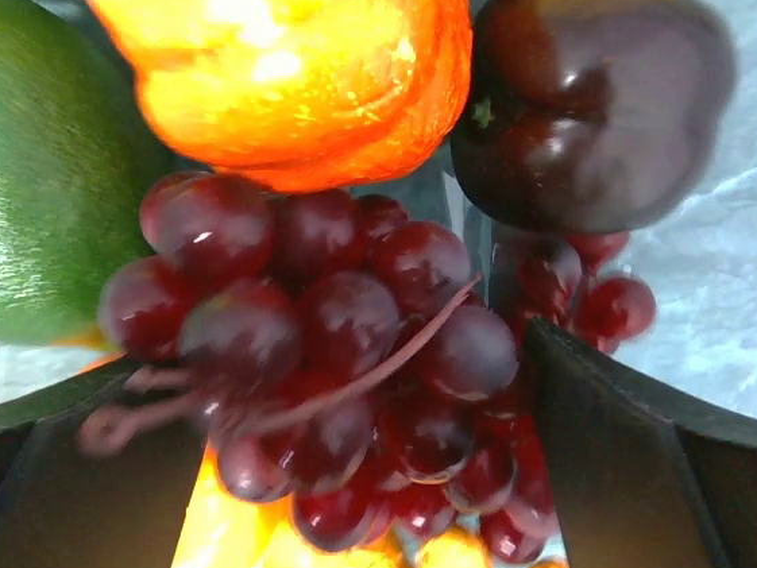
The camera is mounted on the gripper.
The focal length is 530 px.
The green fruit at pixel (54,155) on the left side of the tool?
Yes
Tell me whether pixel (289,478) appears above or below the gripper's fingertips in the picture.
Below
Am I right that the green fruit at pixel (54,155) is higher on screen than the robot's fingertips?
Yes
